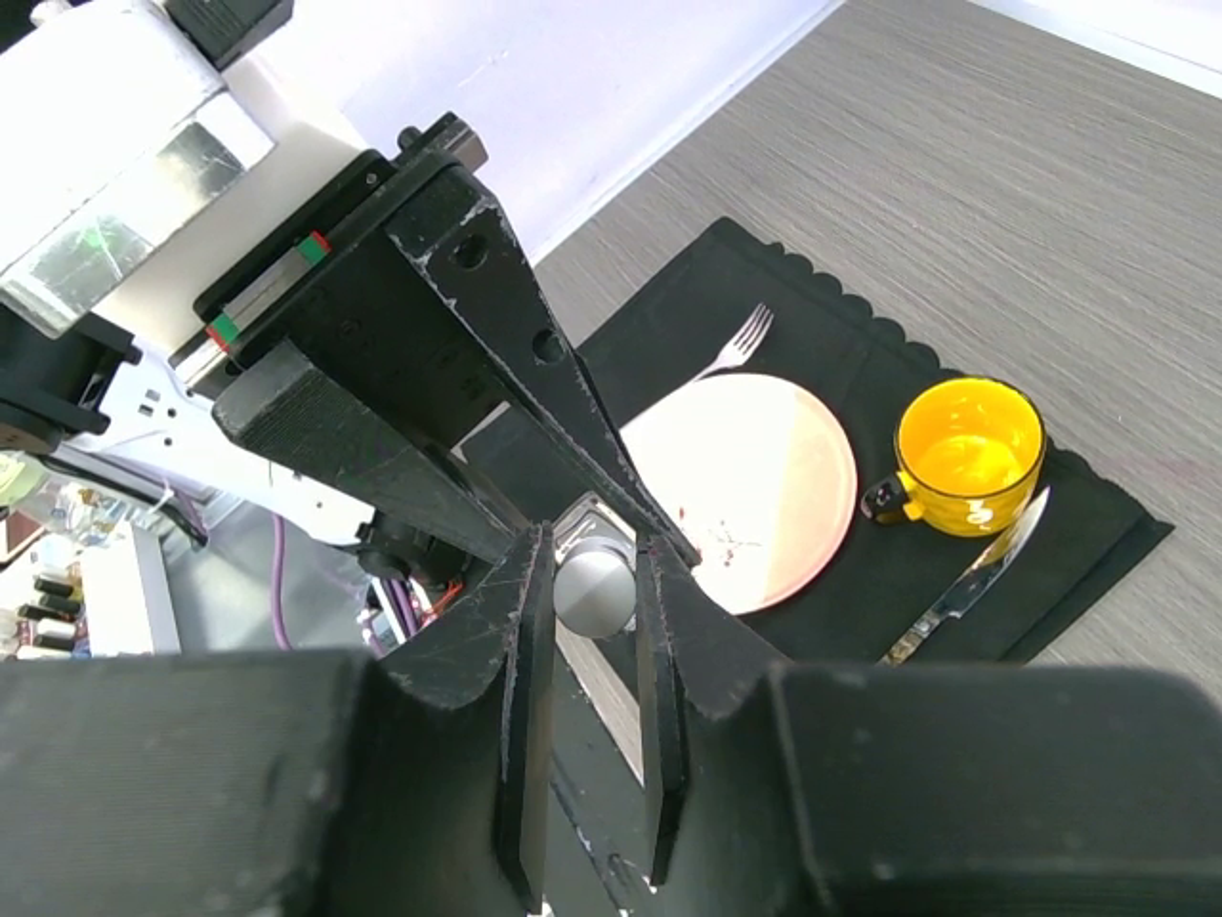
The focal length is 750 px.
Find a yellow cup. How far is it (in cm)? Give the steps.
Pixel: (970, 444)
Endpoints: (934, 526), (1002, 383)
Size in the image = √((1002 − 934)² + (526 − 383)²) = 158 px
Actual size ≈ 10.7 cm
Depth = focal length × actual size / size in the image = 750 × 10.7 / 158 = 50.8 cm
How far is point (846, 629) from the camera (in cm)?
53.3
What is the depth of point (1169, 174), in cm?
58.7
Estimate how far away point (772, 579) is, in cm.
56.5
